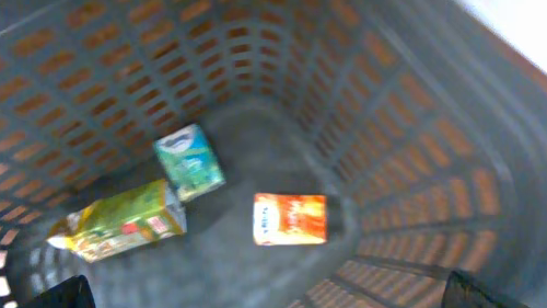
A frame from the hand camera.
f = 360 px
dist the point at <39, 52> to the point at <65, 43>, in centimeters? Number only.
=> 1.7
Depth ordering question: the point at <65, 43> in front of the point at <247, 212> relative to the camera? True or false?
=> true
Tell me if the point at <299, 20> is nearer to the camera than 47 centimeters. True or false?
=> true
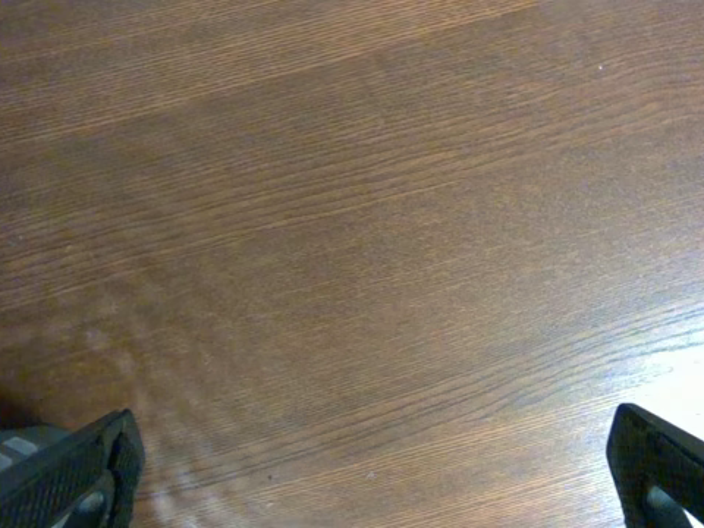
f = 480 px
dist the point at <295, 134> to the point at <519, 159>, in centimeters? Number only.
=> 16.0
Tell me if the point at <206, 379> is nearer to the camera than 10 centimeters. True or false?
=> false
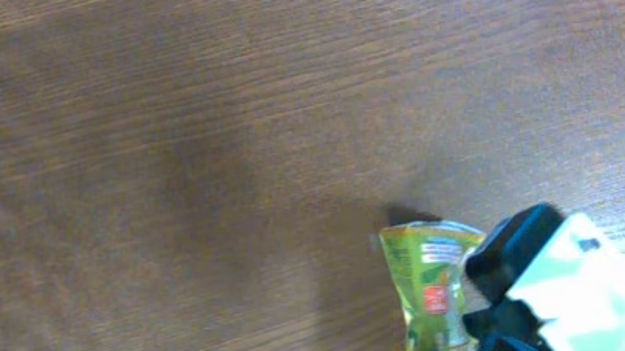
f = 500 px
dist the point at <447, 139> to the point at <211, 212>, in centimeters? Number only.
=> 16.8
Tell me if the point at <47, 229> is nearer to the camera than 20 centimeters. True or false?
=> false
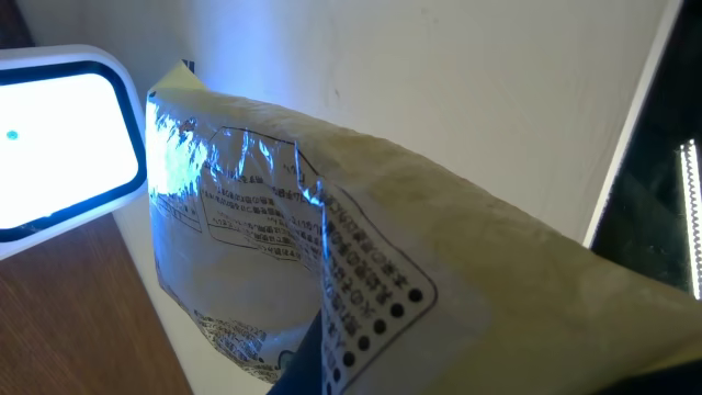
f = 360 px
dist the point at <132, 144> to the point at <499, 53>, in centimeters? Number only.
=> 21.3
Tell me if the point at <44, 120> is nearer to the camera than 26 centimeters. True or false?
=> true
